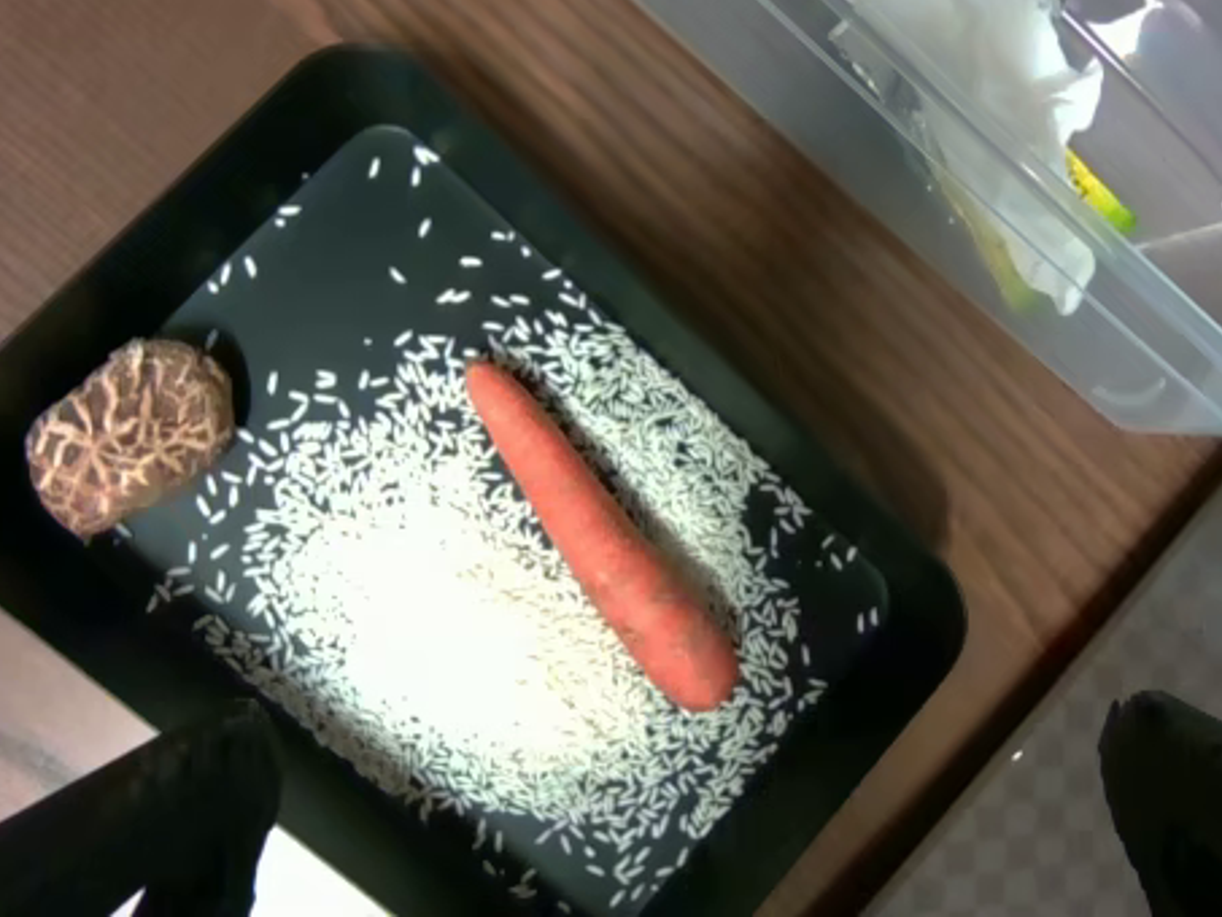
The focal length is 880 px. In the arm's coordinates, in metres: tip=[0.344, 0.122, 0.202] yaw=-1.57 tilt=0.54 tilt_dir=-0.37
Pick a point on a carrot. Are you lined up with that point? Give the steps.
Carrot: at (648, 605)
Spot straight below the gripper: (561, 560)
Gap right in the image ≈ 0.027 m
Gap up in the image ≈ -0.013 m
Image right, in the arm's axes = (cos(yaw), sin(yaw)) = (cos(-1.57), sin(-1.57)) = (0.001, -1.000)
Image up, in the arm's axes = (-sin(yaw), cos(yaw)) = (1.000, 0.001)
Move = gap right × image right + gap up × image up = 0.027 × (0.001, -1.000) + (-0.013) × (1.000, 0.001) = (-0.013, -0.027) m
New position = tip + move = (0.344, 0.122) + (-0.013, -0.027) = (0.331, 0.095) m
Length of the move = √((-0.013)² + (-0.027)²) = 0.030 m
Lined up (within 0.02 m)? 0.030 ≥ 0.02, so no
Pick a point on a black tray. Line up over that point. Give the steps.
Black tray: at (354, 90)
Spot straight below the gripper: (561, 560)
Gap right in the image ≈ -0.068 m
Gap up in the image ≈ 0.146 m
Image right, in the arm's axes = (cos(yaw), sin(yaw)) = (cos(-1.57), sin(-1.57)) = (0.001, -1.000)
Image up, in the arm's axes = (-sin(yaw), cos(yaw)) = (1.000, 0.001)
Move = gap right × image right + gap up × image up = -0.068 × (0.001, -1.000) + 0.146 × (1.000, 0.001) = (0.146, 0.068) m
New position = tip + move = (0.344, 0.122) + (0.146, 0.068) = (0.490, 0.190) m
Length of the move = √(0.146² + 0.068²) = 0.161 m
Lined up already (within 0.02 m)? 0.161 ≥ 0.02, so no
